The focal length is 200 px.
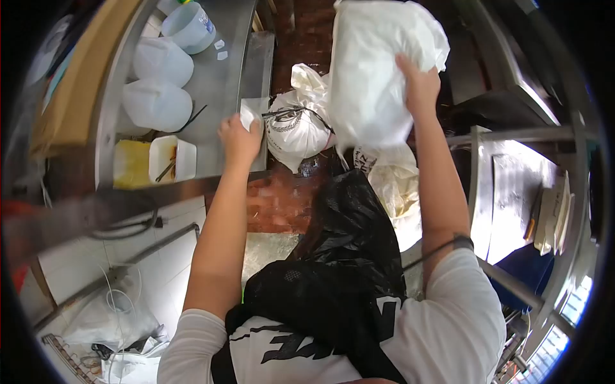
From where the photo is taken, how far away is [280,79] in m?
1.172

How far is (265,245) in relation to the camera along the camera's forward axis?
4.484 ft

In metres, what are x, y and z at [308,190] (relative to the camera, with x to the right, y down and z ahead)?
(0.029, -0.030, 1.195)

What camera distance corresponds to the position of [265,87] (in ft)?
3.073

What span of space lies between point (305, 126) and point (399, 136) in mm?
445

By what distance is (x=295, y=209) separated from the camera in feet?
3.949

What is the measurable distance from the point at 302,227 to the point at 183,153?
2.866ft

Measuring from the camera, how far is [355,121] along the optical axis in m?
0.356

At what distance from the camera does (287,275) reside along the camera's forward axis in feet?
0.917

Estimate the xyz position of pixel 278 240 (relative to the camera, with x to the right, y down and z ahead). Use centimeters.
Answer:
(-17.6, 31.5, 135.2)

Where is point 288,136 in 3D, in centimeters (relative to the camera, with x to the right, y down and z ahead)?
(-6.0, -24.2, 78.0)

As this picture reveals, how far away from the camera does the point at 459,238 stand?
0.243 metres

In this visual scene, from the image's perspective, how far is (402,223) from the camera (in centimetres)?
82.8

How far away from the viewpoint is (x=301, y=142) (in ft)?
2.670
